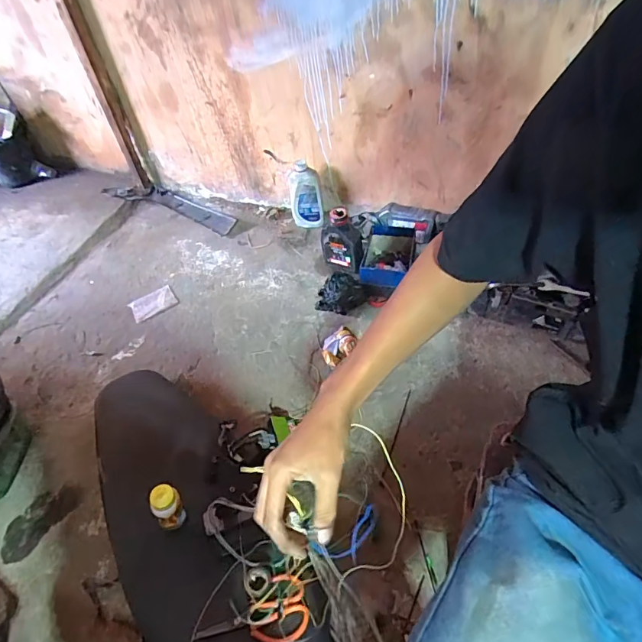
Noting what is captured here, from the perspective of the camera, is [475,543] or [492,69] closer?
[475,543]

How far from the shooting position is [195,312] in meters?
1.34

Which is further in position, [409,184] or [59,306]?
[59,306]

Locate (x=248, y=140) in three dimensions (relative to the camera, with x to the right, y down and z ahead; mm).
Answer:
(-237, -587, 1371)

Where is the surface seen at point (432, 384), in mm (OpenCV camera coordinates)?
(279, 157, 1071)

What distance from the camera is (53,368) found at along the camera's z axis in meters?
1.25

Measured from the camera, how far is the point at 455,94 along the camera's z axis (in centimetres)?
103.9

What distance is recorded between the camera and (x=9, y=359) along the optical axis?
129.4cm

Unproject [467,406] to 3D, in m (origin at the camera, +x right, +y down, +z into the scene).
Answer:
(0.347, 0.204, 1.020)

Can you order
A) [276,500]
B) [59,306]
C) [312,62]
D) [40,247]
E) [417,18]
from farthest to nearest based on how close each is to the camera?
[40,247], [59,306], [312,62], [417,18], [276,500]

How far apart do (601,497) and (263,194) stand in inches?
56.02

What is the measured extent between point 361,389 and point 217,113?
1267mm

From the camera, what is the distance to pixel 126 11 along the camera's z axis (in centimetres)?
129.3

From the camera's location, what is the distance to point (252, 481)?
0.90 m

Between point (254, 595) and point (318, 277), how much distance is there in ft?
2.85

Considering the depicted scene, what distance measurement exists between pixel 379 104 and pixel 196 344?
0.84 meters

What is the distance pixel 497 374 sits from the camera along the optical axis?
41.82 inches

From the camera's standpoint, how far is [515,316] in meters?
1.11

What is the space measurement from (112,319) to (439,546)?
3.785 ft

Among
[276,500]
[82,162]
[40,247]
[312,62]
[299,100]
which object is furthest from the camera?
[82,162]

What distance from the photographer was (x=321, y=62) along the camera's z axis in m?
1.07

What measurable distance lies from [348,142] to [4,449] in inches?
47.71

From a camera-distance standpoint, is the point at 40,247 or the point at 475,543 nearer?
the point at 475,543
